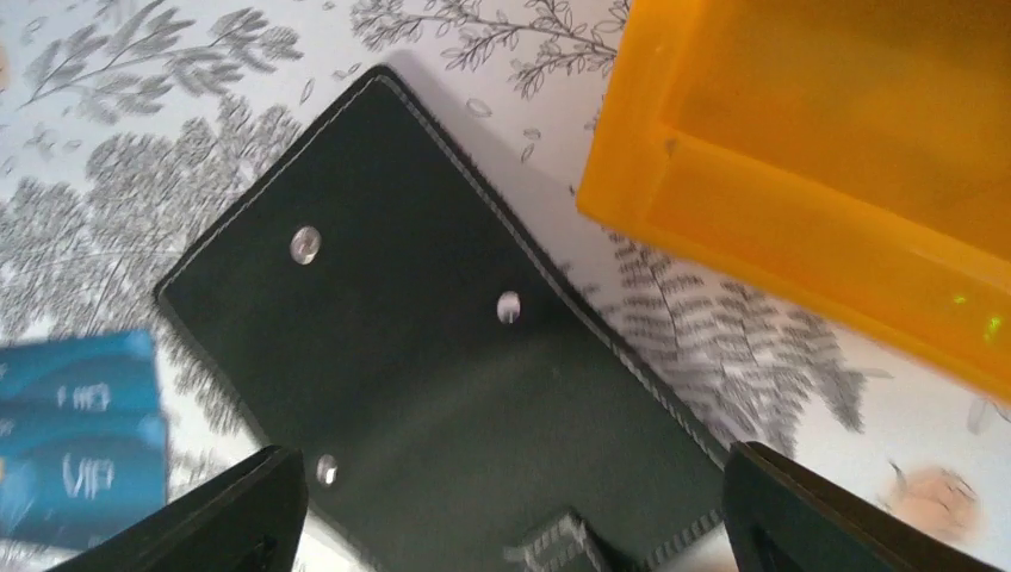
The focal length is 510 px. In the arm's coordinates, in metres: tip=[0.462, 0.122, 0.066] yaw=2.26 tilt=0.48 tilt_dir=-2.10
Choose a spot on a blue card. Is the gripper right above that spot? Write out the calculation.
Blue card: pixel (82, 374)
Where the gripper would land: (549, 417)
Offset right in the image ≈ -0.167 m
Offset up in the image ≈ 0.007 m
Image right, in the arm's axes = (cos(yaw), sin(yaw)) = (cos(2.26), sin(2.26)) = (-0.636, 0.772)
Image up, in the arm's axes = (-sin(yaw), cos(yaw)) = (-0.772, -0.636)
Move = offset right · image right + offset up · image up = -0.167 · (-0.636, 0.772) + 0.007 · (-0.772, -0.636) = (0.101, -0.133) m
Target = tip + move = (0.462, 0.122) + (0.101, -0.133) = (0.563, -0.011) m
Distance to move = √(0.101² + (-0.133)²) = 0.167 m
Lined up (within 0.02 m)? 0.167 ≥ 0.02, so no
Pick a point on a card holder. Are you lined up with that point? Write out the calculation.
Card holder: pixel (415, 356)
Where the gripper would land: (549, 417)
Offset right in the image ≈ -0.039 m
Offset up in the image ≈ 0.016 m
Image right, in the arm's axes = (cos(yaw), sin(yaw)) = (cos(2.26), sin(2.26)) = (-0.636, 0.772)
Image up, in the arm's axes = (-sin(yaw), cos(yaw)) = (-0.772, -0.636)
Move = offset right · image right + offset up · image up = -0.039 · (-0.636, 0.772) + 0.016 · (-0.772, -0.636) = (0.012, -0.040) m
Target = tip + move = (0.462, 0.122) + (0.012, -0.040) = (0.474, 0.082) m
Distance to move = √(0.012² + (-0.040)²) = 0.042 m
Lined up (within 0.02 m)? 0.042 ≥ 0.02, so no
